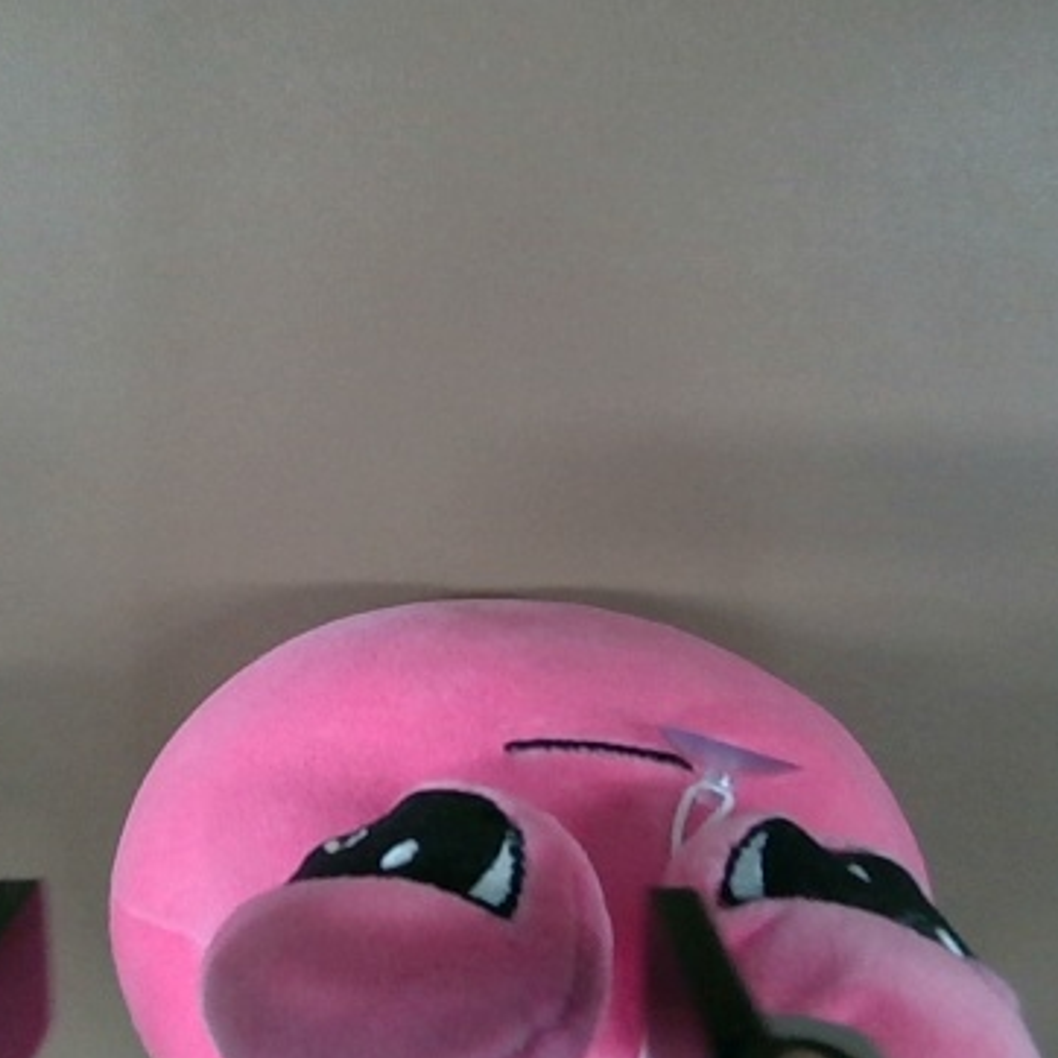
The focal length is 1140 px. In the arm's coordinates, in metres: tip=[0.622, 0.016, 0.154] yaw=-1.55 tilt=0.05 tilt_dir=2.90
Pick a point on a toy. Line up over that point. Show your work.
Toy: pixel (396, 851)
Going straight down, the gripper lands at: (356, 924)
Offset right in the picture ≈ 0.006 m
Offset up in the picture ≈ 0.013 m
Picture right, in the arm's axes = (cos(yaw), sin(yaw)) = (cos(-1.55), sin(-1.55)) = (0.021, -1.000)
Picture up, in the arm's axes = (-sin(yaw), cos(yaw)) = (1.000, 0.021)
Move = offset right × picture right + offset up × picture up = 0.006 × (0.021, -1.000) + 0.013 × (1.000, 0.021) = (0.013, -0.006) m
New position = tip + move = (0.622, 0.016) + (0.013, -0.006) = (0.635, 0.010) m
Length of the move = √(0.013² + (-0.006)²) = 0.014 m
Already lined up (within 0.02 m)? 0.014 < 0.02, so yes
